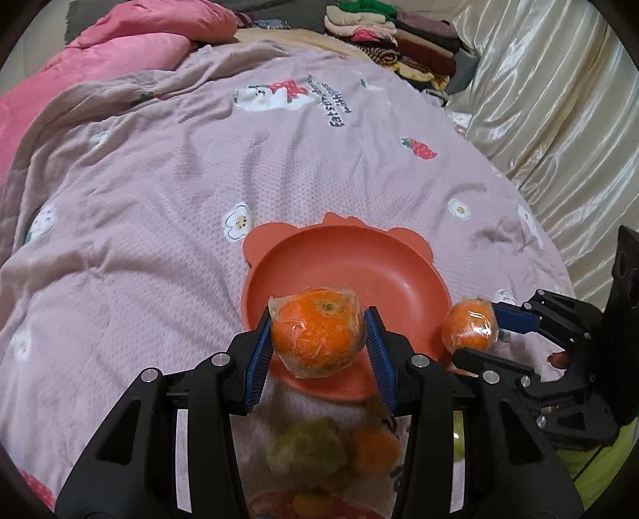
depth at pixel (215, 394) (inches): 2.3
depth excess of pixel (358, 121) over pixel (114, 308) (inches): 8.3
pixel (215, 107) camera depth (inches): 10.9
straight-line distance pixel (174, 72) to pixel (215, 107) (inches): 6.8
